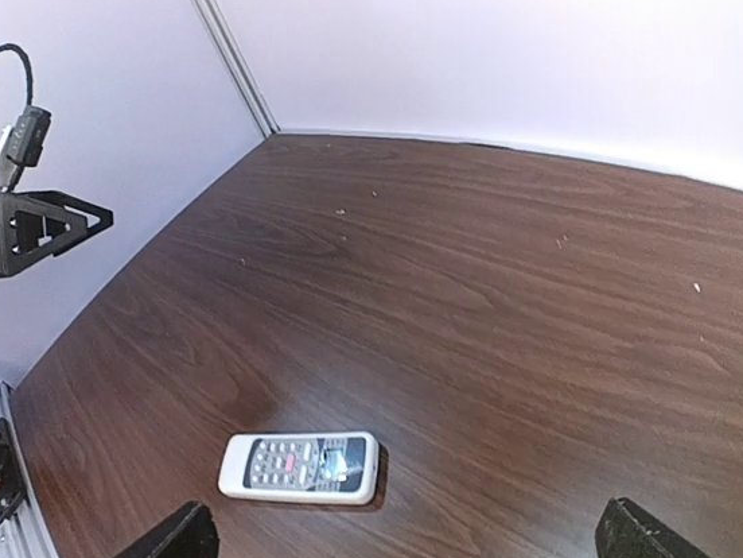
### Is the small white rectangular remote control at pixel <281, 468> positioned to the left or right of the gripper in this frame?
My answer: left.

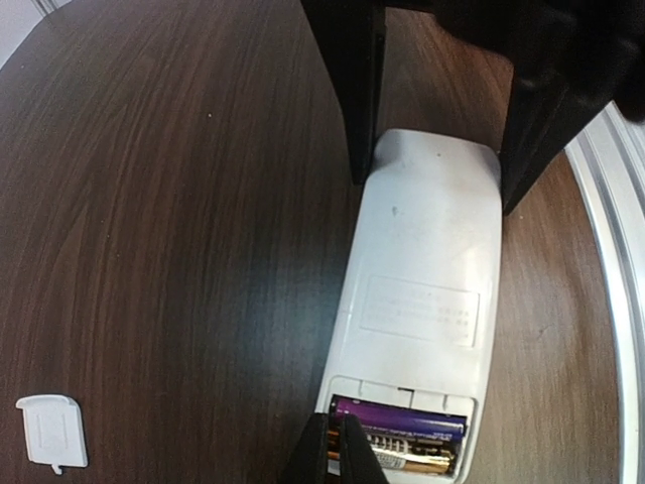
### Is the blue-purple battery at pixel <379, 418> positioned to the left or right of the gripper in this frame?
My answer: right.

